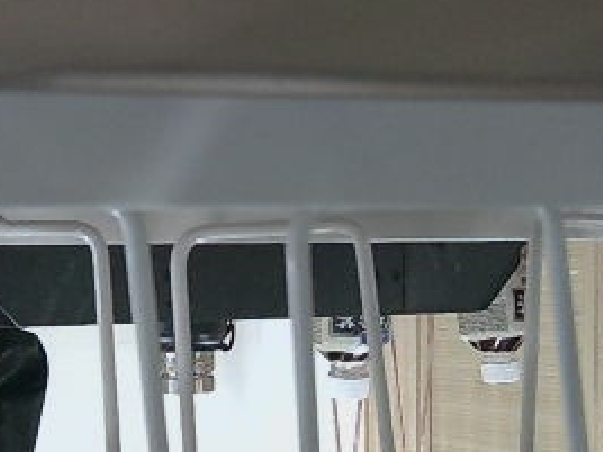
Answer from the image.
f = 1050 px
distance from camera to the point at (x=464, y=264) (cm): 67.3
larger camera distance the point at (x=320, y=282) or the point at (x=381, y=32): point at (x=320, y=282)
spatial distance the point at (x=381, y=32) to the point at (x=190, y=127) (cm): 3.1
viewer distance to the point at (x=113, y=154) (cm): 12.6
